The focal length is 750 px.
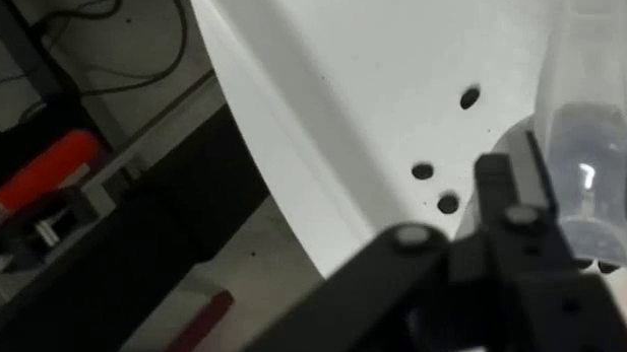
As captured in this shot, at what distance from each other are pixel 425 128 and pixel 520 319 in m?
0.260

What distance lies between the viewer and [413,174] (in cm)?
37.3

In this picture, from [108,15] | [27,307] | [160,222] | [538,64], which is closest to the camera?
[538,64]

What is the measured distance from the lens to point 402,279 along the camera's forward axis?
0.361ft

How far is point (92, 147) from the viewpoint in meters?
0.531

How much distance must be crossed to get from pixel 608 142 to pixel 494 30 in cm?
16.0

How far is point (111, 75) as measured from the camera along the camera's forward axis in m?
1.518

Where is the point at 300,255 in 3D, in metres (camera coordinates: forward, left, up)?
(1.592, 0.022, -0.162)

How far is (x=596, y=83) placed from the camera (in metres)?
0.169

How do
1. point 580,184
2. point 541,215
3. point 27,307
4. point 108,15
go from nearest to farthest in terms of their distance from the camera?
point 541,215 → point 580,184 → point 27,307 → point 108,15

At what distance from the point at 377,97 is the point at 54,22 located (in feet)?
4.213

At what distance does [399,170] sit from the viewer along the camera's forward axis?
0.376m

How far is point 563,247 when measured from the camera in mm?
116

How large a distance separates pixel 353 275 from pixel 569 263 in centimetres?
3.3

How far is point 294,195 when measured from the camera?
1.397ft

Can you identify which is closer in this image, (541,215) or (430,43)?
(541,215)

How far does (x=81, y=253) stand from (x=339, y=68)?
11.08 inches

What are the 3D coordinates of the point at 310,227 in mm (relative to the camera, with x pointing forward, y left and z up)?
(434, 1, -29)

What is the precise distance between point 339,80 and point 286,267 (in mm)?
1310

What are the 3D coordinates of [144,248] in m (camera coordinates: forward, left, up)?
(0.592, 0.121, -0.052)

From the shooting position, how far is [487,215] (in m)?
0.135

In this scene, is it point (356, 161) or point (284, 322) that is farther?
point (356, 161)
